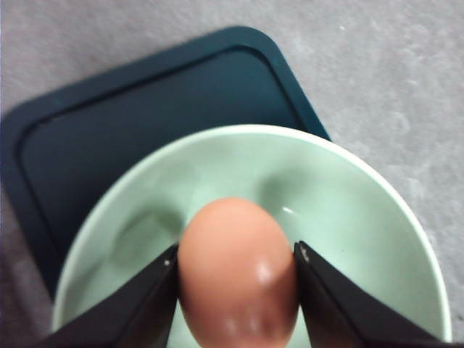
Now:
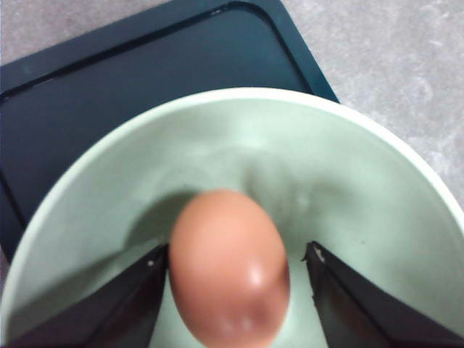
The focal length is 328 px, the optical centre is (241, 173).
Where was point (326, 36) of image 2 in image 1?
[316, 76]
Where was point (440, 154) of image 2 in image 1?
[416, 180]
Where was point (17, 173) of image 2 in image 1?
[45, 191]
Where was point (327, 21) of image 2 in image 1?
[317, 62]
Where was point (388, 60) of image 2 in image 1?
[371, 97]
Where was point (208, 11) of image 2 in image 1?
[213, 53]
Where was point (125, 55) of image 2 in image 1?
[142, 90]
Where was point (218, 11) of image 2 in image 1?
[222, 53]
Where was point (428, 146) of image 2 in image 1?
[406, 173]
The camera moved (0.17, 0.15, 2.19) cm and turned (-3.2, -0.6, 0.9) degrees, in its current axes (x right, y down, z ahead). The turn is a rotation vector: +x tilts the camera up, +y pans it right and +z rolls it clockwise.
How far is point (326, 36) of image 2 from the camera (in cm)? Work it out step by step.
Match in image 1: (316, 76)
Lens distortion: small
Without the rotation = (316, 76) rotated by (3.2, 0.6, -0.9) degrees = (319, 54)
Parallax in y = 54 − 36 = 18 px
Pixels from centre = 54 − 173 = -119 px
Depth = (focal length × move down − pixels from centre × move ahead) ÷ parallax = (328 × 0.15 − (-119) × 2.19) ÷ 18 = (49.2 − (-260.61)) ÷ 18 = 309.81 ÷ 18 = 17.2 cm
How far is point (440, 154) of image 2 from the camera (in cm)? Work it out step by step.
Match in image 1: (416, 180)
Lens distortion: small
Without the rotation = (416, 180) rotated by (3.2, 0.6, -0.9) degrees = (420, 159)
Parallax in x = 420 − 440 = -20 px
Pixels from centre = 420 − 241 = 179 px
Depth = (focal length × move right − pixels from centre × move ahead) ÷ parallax = (328 × 0.17 − 179 × 2.19) ÷ (-20) = (55.76 − 392.01) ÷ (-20) = -336.25 ÷ (-20) = 16.8 cm
